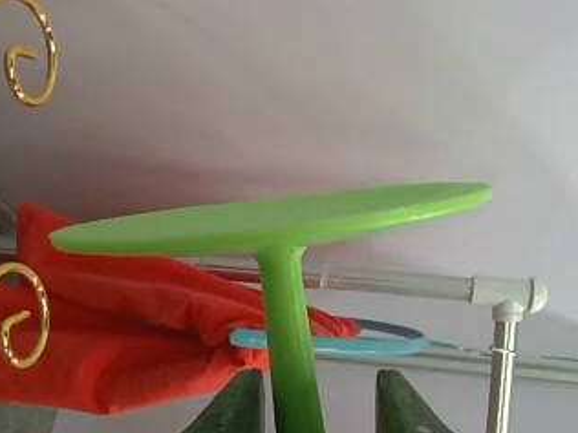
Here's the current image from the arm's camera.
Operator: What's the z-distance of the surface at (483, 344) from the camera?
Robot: 0.953 m
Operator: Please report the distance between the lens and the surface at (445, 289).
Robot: 0.601 m
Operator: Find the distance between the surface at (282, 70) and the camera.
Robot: 0.544 m
